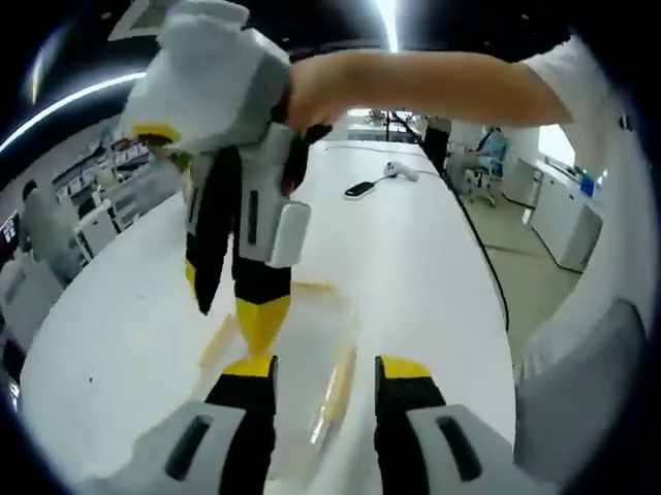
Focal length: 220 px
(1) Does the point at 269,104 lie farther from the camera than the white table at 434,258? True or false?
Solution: false
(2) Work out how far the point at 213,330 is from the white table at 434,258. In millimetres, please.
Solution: 363
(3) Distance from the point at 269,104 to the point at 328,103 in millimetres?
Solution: 34
